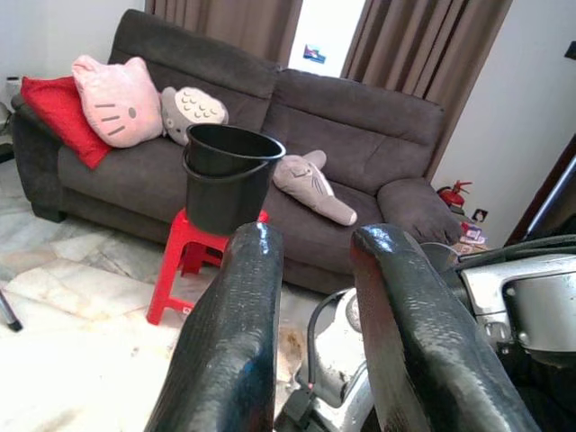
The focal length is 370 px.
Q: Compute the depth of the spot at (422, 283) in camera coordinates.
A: Approximately 68 millimeters
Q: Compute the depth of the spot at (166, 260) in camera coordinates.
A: Approximately 1178 millimeters
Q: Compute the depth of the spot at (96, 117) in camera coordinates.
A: Approximately 1356 millimeters
